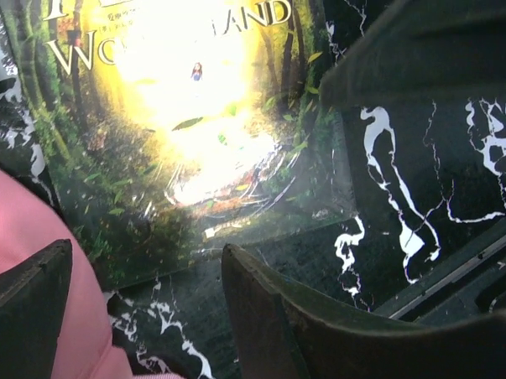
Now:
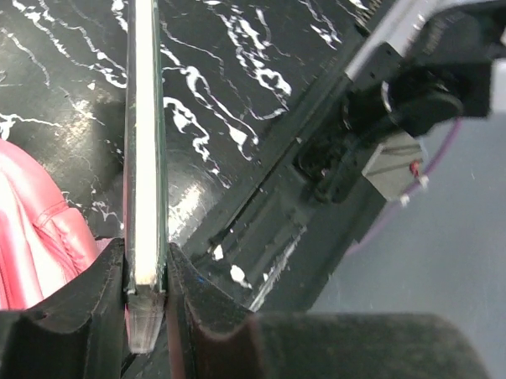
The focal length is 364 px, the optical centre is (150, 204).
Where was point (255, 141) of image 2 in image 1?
[433, 255]
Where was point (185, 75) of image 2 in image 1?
[365, 124]
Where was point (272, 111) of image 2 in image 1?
[482, 214]
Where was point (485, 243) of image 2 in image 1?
out of view
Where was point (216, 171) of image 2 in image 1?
[356, 289]
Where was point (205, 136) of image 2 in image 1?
[360, 234]
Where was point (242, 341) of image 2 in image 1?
on the gripper
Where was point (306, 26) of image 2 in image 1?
out of view
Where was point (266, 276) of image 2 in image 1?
out of view
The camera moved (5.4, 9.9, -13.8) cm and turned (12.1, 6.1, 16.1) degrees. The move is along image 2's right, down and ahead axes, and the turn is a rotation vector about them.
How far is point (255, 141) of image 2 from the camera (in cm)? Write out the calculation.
In image 1: (433, 255)
Lens distortion: too large to triangulate
Depth by eye: about 37.4 cm
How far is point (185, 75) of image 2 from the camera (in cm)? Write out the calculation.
In image 1: (365, 124)
Lens distortion: small
Without the rotation = (365, 124) rotated by (-12.1, -6.1, -16.1) degrees = (292, 157)
Disparity in x = 292 - 185 = 107 px
Pixels from centre = 292 - 150 = 142 px
Depth = (focal length * move right - pixels from centre * move ahead) / disparity = (364 * 5.4 - 142 * (-13.8)) / 107 = (1965.6 - (-1959.6)) / 107 = 3925.2 / 107 = 36.7 cm
